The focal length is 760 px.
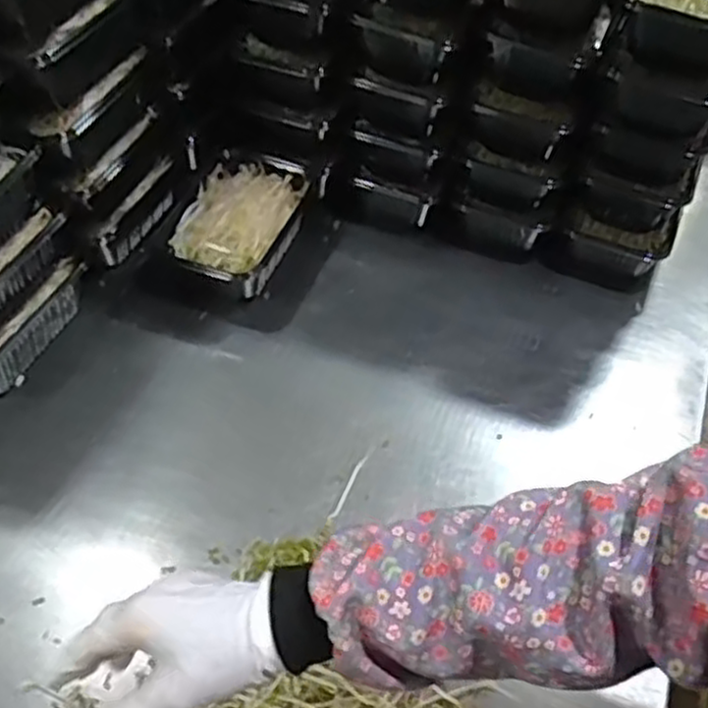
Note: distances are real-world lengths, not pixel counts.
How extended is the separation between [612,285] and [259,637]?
0.590m

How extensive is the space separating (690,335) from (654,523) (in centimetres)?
52.1

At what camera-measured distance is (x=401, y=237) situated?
34.74 inches

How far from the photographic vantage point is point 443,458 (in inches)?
27.36

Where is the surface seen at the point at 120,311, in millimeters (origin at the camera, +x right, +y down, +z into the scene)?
(-238, -43, 805)

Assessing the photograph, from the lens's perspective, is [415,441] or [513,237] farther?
[513,237]

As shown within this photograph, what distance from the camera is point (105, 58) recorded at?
0.738 meters

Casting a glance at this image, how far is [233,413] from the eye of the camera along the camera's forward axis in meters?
0.742

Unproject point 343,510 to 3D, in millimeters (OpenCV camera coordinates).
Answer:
(-9, 136, 658)

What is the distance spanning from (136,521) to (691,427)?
20.74 inches

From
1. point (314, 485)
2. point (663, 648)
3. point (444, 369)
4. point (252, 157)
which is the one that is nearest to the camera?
point (663, 648)

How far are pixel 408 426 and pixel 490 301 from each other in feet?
0.604

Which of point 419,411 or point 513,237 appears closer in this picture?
point 419,411

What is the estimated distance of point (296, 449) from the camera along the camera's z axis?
0.721 meters

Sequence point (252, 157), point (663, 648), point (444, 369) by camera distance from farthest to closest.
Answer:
point (252, 157) → point (444, 369) → point (663, 648)

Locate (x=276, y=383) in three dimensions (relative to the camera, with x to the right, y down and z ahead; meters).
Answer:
(-0.076, 0.030, 0.766)

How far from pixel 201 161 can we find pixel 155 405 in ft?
1.091

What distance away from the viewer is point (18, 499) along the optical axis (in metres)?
0.674

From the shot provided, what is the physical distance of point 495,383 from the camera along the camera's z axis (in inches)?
29.36

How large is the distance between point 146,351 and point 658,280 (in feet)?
1.848

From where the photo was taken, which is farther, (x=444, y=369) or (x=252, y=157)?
(x=252, y=157)

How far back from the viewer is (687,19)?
59.5cm

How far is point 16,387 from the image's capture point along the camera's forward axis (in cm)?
74.8
